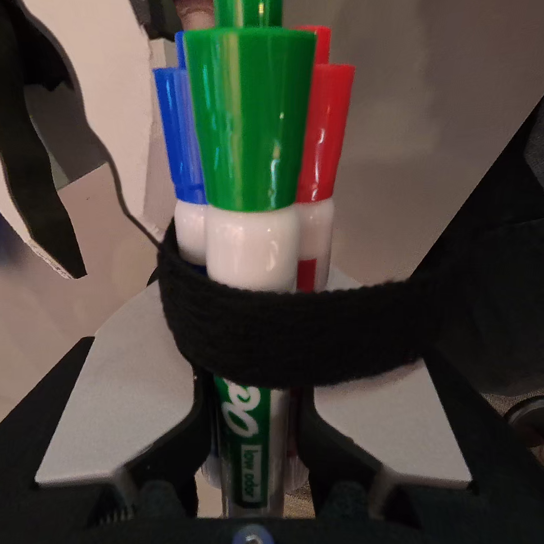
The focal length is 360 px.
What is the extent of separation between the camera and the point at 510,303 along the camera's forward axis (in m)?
0.395

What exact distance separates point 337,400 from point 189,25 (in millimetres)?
103

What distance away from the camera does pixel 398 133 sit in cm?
28.8

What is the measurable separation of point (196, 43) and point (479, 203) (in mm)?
400

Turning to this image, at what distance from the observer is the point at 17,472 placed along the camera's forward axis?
5.7 centimetres

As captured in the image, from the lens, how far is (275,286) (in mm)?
62

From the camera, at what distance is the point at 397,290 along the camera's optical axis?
2.60 inches

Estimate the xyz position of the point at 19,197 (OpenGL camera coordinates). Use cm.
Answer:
(-8.0, 2.3, -11.3)

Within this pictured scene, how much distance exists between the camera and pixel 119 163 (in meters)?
0.093

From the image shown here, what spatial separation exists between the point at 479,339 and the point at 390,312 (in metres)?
0.416

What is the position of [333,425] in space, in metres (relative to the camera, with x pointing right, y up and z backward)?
(0.012, -0.029, -0.068)

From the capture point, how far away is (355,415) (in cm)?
7.0

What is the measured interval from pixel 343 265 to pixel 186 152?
27.0 centimetres

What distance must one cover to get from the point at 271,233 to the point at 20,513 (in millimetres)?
58

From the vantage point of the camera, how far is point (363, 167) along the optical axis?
29.6 cm

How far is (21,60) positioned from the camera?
4.40 inches

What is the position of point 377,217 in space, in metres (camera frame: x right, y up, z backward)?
(0.088, 0.045, -0.312)
